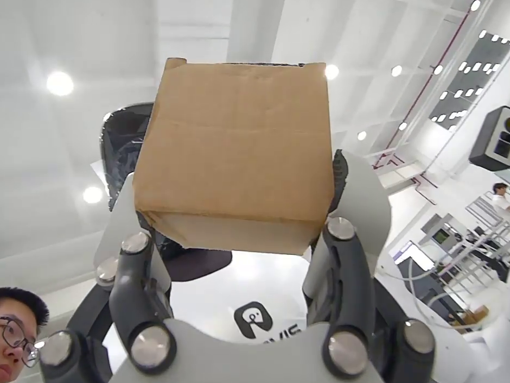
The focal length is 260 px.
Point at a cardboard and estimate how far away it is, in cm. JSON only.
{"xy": [235, 166], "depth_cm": 10.6}
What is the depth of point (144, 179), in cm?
10.3
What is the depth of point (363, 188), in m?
0.091
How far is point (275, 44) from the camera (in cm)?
436.1
